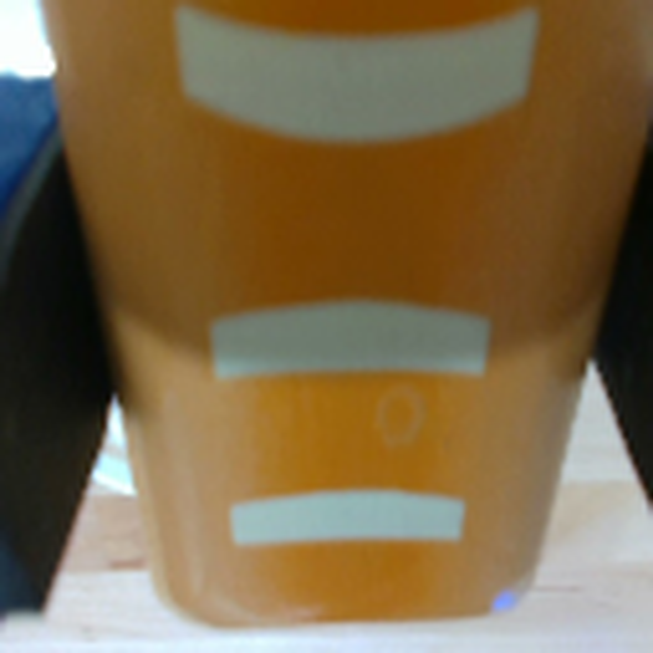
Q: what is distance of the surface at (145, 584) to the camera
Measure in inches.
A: Approximately 11.8 in
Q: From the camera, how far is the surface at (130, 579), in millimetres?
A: Approximately 300 mm
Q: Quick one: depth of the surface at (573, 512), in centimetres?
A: Approximately 27.6 cm
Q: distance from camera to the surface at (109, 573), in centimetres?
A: Approximately 29.9 cm
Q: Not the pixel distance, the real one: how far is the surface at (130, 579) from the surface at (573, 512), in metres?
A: Approximately 0.203 m
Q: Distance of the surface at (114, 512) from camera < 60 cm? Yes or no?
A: Yes
